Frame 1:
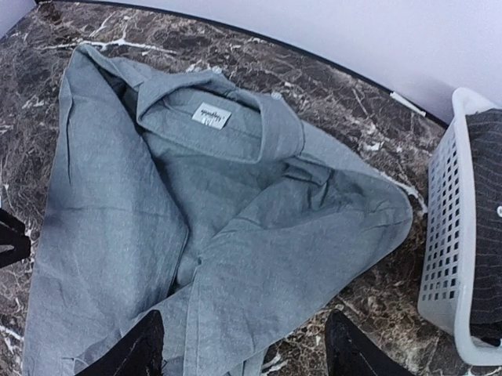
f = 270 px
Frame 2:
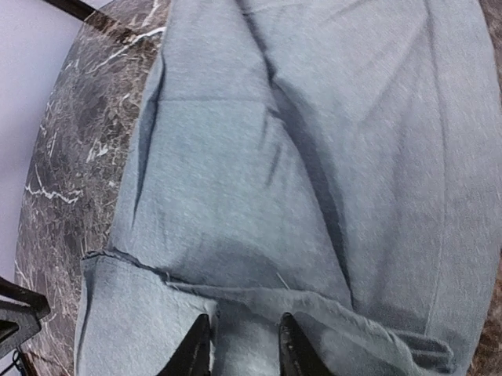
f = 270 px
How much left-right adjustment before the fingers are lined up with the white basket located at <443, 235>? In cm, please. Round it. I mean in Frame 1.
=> 19 to the right
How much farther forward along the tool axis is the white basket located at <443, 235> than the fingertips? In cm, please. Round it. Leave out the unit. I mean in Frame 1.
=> 10
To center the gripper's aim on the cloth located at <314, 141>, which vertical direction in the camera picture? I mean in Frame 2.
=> up
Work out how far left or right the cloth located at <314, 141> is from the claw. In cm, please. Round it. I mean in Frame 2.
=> 3 to the right
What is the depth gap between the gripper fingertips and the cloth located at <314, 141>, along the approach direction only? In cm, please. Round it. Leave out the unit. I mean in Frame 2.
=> 5
